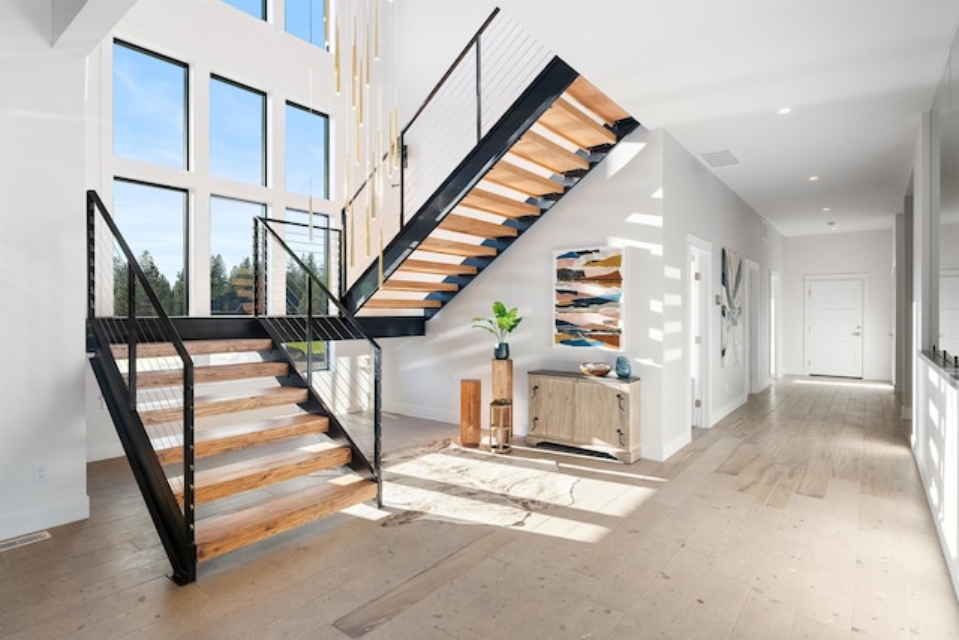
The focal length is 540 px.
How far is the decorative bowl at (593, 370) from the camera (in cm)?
510.0
